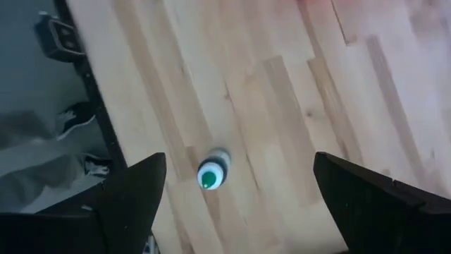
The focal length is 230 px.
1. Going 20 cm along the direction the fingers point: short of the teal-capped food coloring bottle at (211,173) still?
no
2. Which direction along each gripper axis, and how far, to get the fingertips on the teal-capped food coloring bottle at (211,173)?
It's 24 mm to the left, 76 mm down and 114 mm forward in the gripper's frame.
